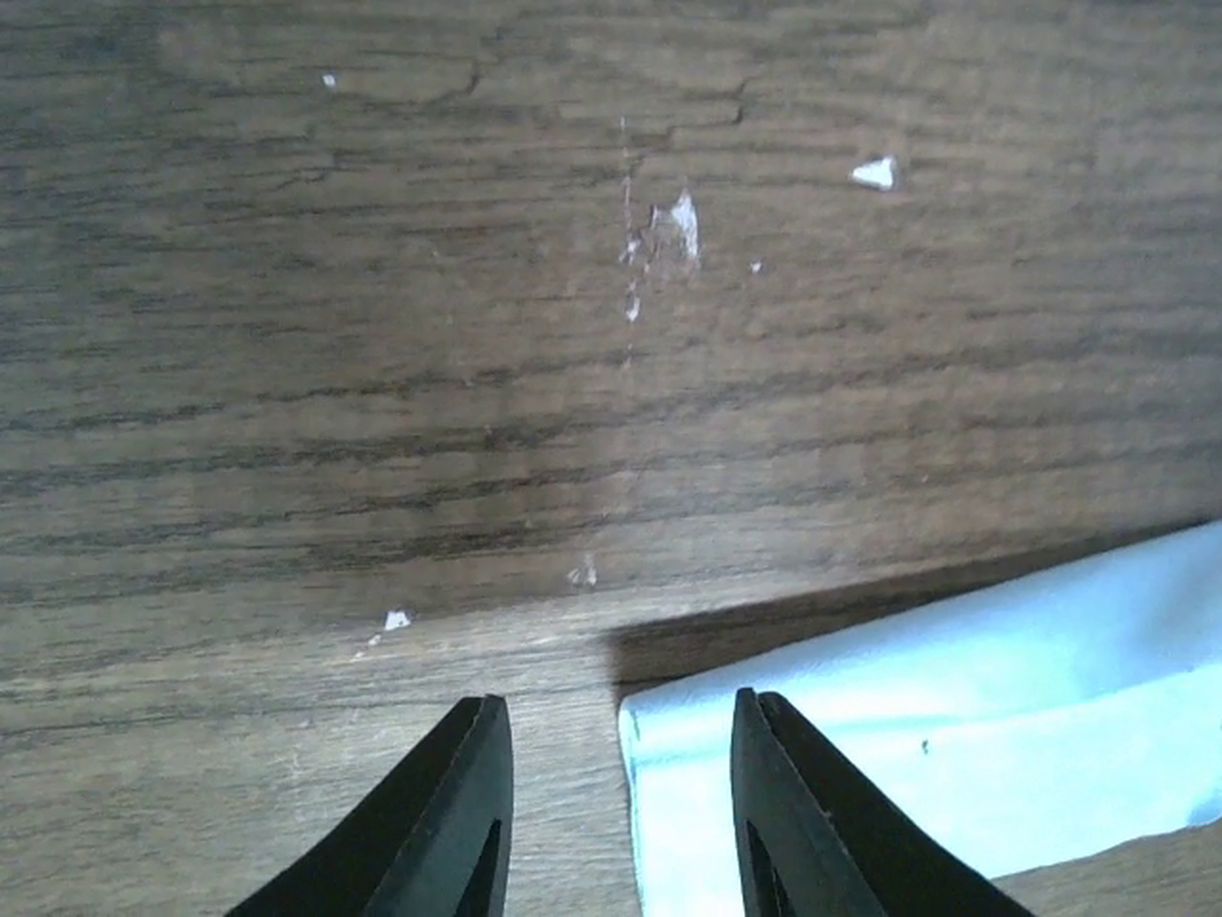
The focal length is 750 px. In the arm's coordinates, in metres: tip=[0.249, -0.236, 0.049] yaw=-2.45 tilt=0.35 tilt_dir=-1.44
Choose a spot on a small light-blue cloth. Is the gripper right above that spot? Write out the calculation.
Small light-blue cloth: at (1033, 715)
Going straight down, the gripper lands at: (577, 624)
Gap right in the picture ≈ 0.096 m
Gap up in the picture ≈ -0.028 m
Picture right, in the arm's axes = (cos(yaw), sin(yaw)) = (cos(-2.45), sin(-2.45)) = (-0.770, -0.638)
Picture up, in the arm's axes = (-sin(yaw), cos(yaw)) = (0.638, -0.770)
Move = gap right * picture right + gap up * picture up = 0.096 * (-0.770, -0.638) + (-0.028) * (0.638, -0.770) = (-0.092, -0.040) m
Target = tip + move = (0.249, -0.236) + (-0.092, -0.040) = (0.157, -0.276) m
Distance to move = sqrt((-0.092)^2 + (-0.040)^2) = 0.100 m
Lined up (within 0.02 m)? 0.100 >= 0.02, so no
